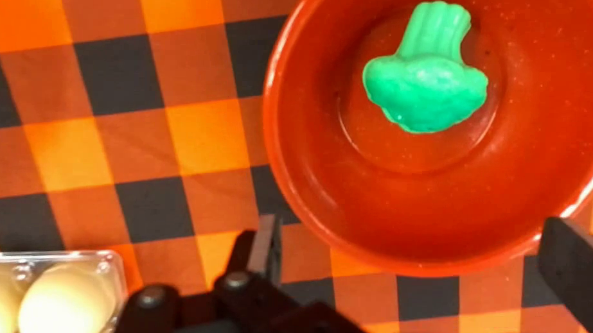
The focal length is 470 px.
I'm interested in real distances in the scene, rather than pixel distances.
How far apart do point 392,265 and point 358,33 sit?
0.120 meters

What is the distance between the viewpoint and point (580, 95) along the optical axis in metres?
0.219

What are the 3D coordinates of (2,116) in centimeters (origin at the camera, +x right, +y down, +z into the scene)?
(-16.3, -2.8, 27.3)

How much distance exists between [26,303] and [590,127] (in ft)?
0.975

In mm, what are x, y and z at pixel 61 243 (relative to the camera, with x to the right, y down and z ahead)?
(-146, 48, 300)

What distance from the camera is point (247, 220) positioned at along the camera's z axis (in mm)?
290

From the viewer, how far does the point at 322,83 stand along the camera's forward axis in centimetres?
24.5

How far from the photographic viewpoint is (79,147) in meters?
0.278

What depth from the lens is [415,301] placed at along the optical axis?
1.010 feet

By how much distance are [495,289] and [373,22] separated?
0.626 ft

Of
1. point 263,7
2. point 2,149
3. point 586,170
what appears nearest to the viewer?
point 586,170

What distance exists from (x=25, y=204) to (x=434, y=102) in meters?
0.244

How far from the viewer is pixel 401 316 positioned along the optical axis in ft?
1.024

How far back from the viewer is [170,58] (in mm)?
258

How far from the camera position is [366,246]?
23.8 centimetres

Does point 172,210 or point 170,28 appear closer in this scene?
point 170,28

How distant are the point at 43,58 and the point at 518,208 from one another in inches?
10.38

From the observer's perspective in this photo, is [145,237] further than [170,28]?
Yes

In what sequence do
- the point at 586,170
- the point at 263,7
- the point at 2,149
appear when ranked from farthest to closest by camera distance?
the point at 2,149, the point at 263,7, the point at 586,170

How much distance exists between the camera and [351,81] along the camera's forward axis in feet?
0.846

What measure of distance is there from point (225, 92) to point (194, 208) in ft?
0.246

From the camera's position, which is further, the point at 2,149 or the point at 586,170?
the point at 2,149

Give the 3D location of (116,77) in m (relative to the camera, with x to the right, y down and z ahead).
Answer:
(-0.097, -0.048, 0.263)
